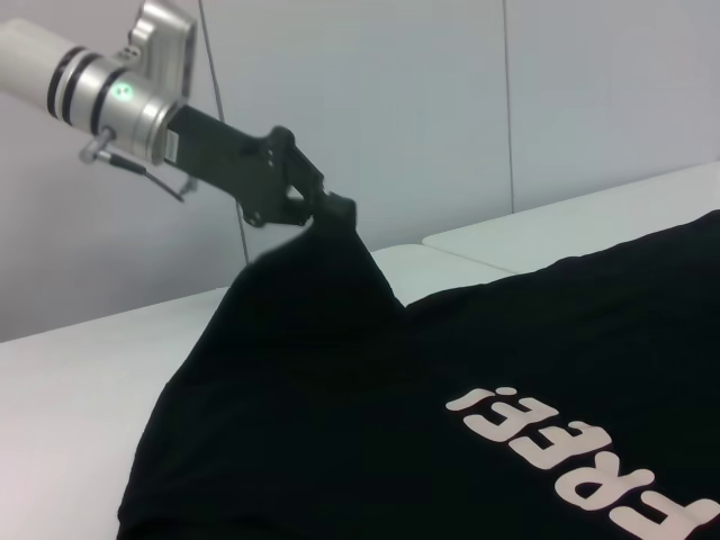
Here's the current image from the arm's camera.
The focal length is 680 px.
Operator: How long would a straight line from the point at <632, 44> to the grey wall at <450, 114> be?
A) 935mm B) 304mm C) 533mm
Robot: B) 304mm
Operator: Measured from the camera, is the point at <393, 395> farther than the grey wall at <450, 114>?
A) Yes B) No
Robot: B) No
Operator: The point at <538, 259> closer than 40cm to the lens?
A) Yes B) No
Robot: B) No
